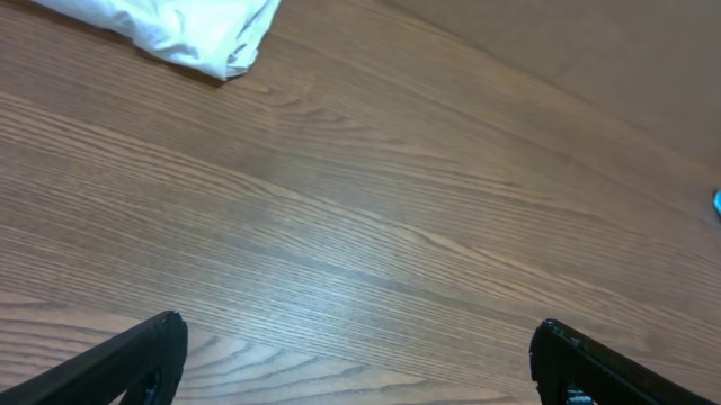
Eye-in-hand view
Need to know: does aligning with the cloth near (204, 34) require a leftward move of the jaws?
yep
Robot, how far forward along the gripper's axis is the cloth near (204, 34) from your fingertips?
351 mm
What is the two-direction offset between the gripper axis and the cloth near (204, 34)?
left: 166 mm, then up: 64 mm
